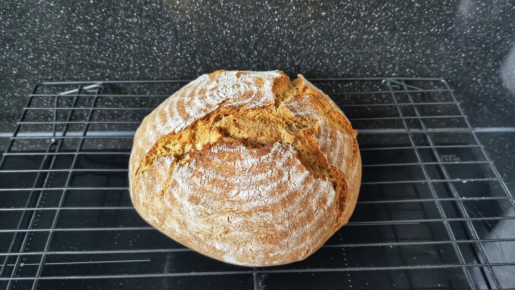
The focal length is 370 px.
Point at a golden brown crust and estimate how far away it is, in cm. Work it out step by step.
Position in the image: (246, 167)
Edge pixels: (129, 165), (360, 171)
Apparent size = sqrt((360 - 129)^2 + (171 - 165)^2) = 231 px
Actual size: about 21.5 cm
Depth = focal length * actual size / apparent size = 370 * 21.5 / 231 = 34.4 cm
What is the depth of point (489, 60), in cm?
46.0
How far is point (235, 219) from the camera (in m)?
0.321
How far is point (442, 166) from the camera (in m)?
0.485
